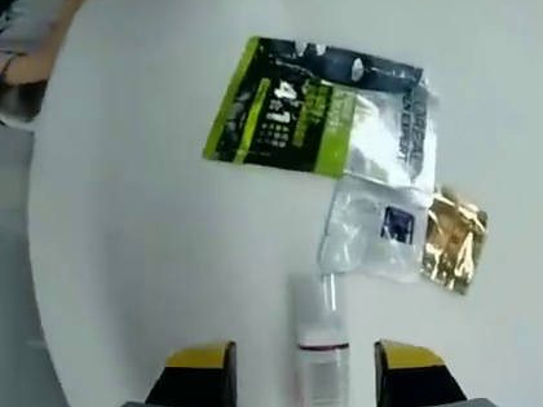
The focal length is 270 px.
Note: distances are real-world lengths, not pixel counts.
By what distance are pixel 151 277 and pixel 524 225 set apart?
0.951 ft

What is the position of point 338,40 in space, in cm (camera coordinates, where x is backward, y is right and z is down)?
(-20.1, 5.2, -14.1)

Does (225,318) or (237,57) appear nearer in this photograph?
(225,318)

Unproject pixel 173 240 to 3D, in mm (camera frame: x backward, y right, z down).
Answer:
(-175, -66, 24)

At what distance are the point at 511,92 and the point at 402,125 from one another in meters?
0.155

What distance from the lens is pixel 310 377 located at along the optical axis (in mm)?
124

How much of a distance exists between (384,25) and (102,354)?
1.231ft

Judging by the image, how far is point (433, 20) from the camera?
8.04 inches

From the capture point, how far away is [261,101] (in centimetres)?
18.9

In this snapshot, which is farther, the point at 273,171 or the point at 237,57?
the point at 237,57

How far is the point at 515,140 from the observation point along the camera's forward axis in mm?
168

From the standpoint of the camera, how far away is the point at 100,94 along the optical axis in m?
0.215

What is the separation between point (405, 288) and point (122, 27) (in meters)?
0.384

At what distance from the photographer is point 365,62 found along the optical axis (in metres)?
0.190

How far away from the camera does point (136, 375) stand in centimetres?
15.7

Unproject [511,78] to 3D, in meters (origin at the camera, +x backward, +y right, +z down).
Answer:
(-0.183, 0.245, -0.142)

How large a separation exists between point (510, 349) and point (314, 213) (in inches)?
7.72

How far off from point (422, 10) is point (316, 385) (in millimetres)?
348

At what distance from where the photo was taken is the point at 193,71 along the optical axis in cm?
20.6

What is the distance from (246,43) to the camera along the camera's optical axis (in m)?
0.208

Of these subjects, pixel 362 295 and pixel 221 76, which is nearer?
pixel 362 295
